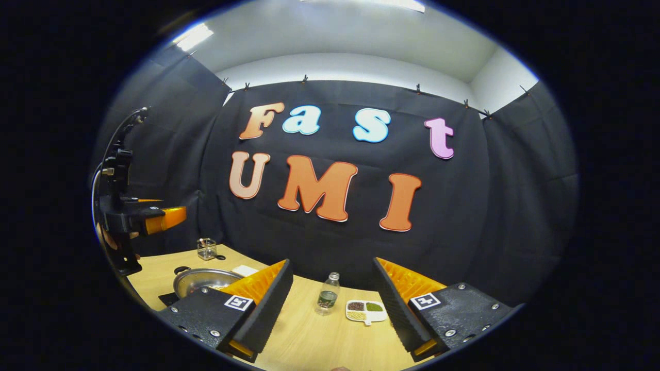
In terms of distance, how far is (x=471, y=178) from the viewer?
0.653m

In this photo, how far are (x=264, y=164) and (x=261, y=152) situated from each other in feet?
0.282

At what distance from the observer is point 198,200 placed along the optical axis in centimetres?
78.0

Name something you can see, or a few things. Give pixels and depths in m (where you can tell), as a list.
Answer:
- dark flat induction cooktop [167, 298]
- white divided dish [366, 308]: 0.460 m
- pot [202, 282]
- clear plastic bottle [328, 294]
- wire holder [206, 249]

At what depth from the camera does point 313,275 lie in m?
0.755

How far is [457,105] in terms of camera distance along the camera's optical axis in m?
0.711

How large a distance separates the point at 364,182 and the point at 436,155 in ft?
1.404

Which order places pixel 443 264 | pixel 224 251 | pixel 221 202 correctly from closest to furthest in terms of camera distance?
pixel 443 264, pixel 224 251, pixel 221 202

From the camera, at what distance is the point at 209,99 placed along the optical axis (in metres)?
0.767

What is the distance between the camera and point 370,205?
2.486ft

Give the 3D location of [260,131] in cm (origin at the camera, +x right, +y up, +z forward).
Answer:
(-40.2, 37.9, 82.8)

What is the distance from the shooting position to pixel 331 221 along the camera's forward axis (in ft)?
2.544

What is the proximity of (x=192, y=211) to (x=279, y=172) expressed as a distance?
2.012ft

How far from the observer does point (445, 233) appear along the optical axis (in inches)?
25.95

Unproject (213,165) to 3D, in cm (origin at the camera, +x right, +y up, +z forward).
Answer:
(-74.3, 17.7, 84.4)

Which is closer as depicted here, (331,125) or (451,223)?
(451,223)

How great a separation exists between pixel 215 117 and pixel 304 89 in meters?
0.673

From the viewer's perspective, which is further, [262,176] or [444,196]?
[262,176]
